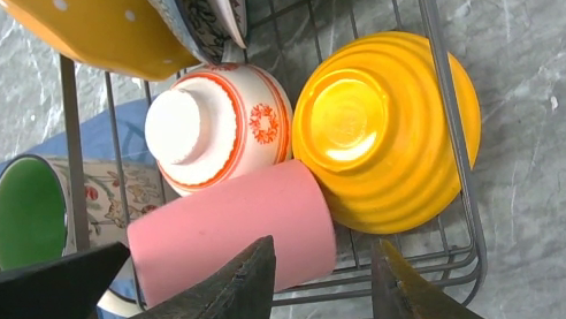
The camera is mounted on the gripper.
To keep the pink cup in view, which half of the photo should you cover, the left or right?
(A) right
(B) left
A
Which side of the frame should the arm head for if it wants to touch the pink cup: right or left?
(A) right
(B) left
B
